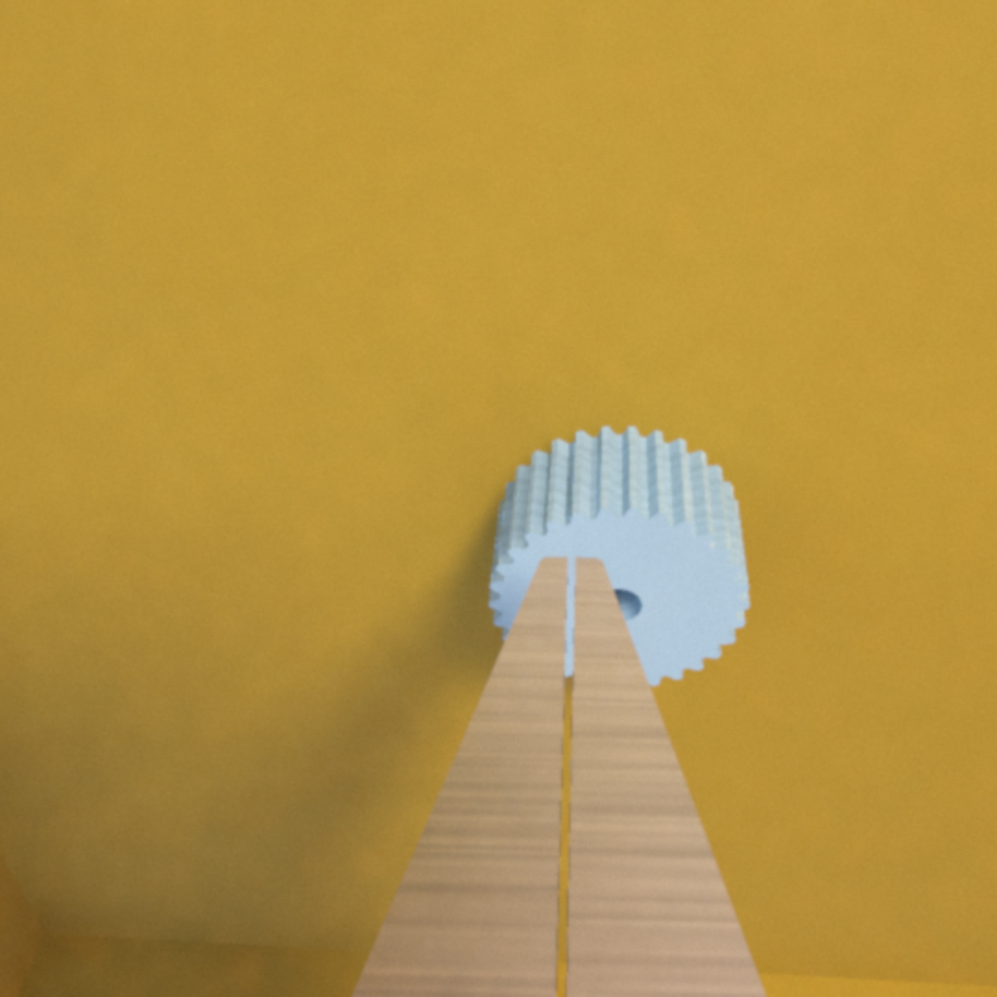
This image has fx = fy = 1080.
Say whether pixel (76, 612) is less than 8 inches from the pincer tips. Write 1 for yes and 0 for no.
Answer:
1
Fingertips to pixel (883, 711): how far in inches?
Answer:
3 inches.
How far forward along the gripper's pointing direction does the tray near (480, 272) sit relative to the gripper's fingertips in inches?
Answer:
1 inch.
